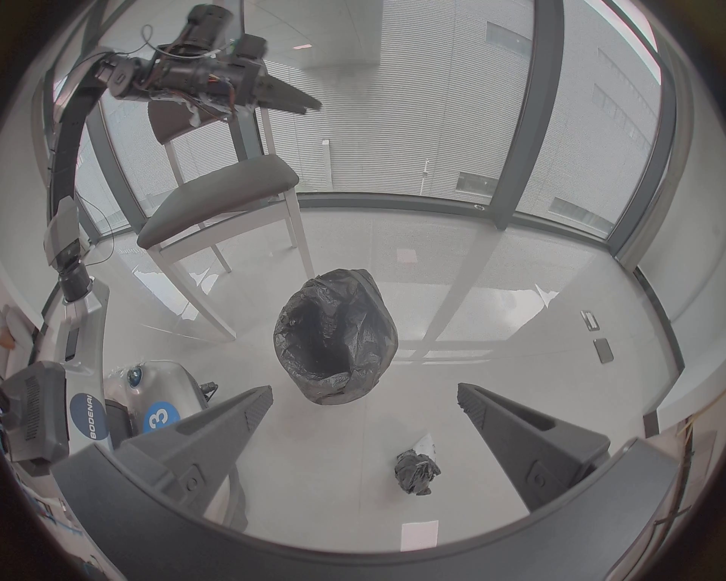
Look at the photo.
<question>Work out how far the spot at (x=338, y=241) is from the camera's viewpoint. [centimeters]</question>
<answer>91.6 cm or so.</answer>
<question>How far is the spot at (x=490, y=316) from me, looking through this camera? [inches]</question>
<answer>25.8 in.</answer>
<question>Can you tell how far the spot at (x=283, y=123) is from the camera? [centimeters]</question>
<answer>80.2 cm or so.</answer>
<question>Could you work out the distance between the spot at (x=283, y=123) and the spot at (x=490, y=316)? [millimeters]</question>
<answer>1356 mm</answer>
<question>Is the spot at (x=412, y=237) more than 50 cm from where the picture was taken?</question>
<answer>Yes</answer>
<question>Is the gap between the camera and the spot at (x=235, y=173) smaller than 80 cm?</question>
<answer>Yes</answer>
